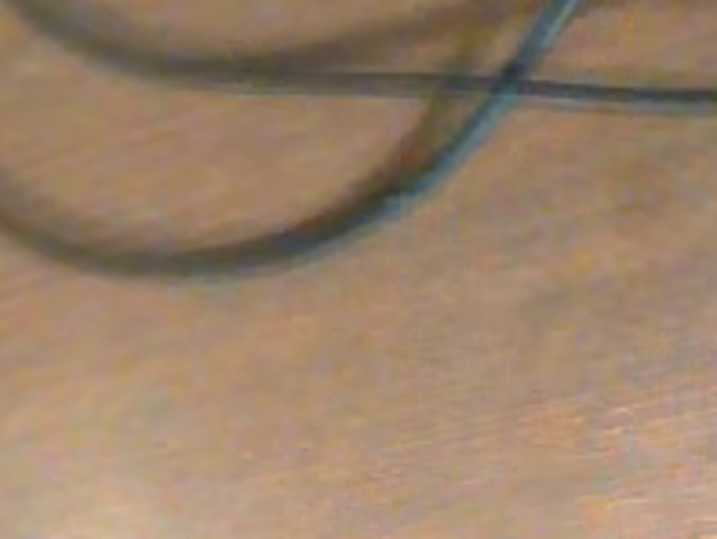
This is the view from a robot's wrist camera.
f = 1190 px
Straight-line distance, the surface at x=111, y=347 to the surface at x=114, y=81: 7.3 cm.
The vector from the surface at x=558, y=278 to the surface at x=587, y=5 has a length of 6.5 cm.
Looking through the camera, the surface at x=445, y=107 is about 29.5 cm away.
